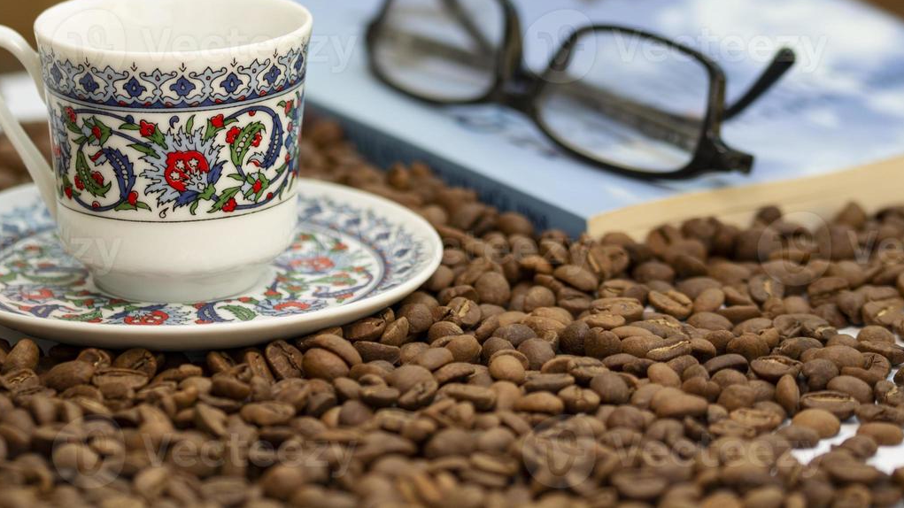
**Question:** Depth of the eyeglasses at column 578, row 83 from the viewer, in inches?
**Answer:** 24.0 in

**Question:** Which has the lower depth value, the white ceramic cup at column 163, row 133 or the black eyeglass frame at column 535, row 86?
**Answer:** the white ceramic cup

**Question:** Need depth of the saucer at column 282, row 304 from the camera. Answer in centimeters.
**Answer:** 48.8 cm

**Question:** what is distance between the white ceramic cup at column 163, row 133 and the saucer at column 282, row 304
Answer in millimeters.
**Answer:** 51 mm

